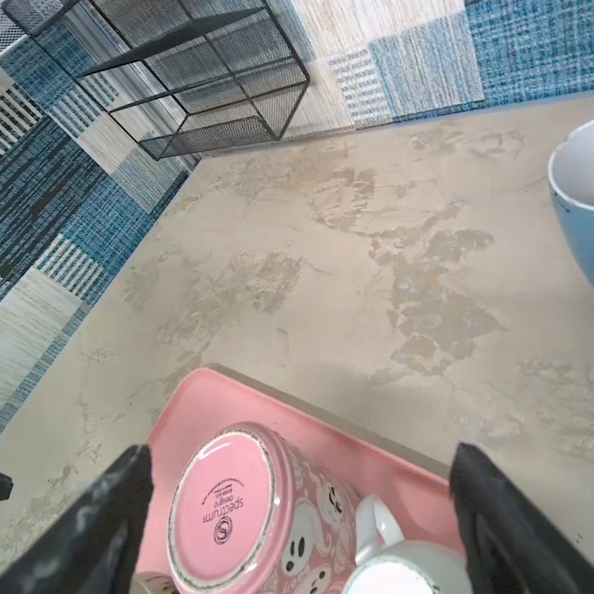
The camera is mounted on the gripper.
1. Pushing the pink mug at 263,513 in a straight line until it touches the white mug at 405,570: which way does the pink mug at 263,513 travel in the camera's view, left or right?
right
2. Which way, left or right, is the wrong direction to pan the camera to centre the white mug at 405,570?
left
